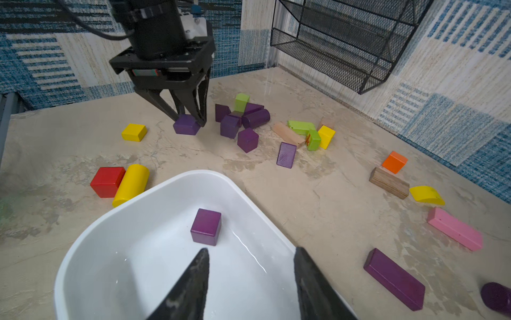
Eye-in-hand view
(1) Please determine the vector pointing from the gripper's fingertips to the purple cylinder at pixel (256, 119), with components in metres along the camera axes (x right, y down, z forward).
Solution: (0.008, -0.130, 0.292)
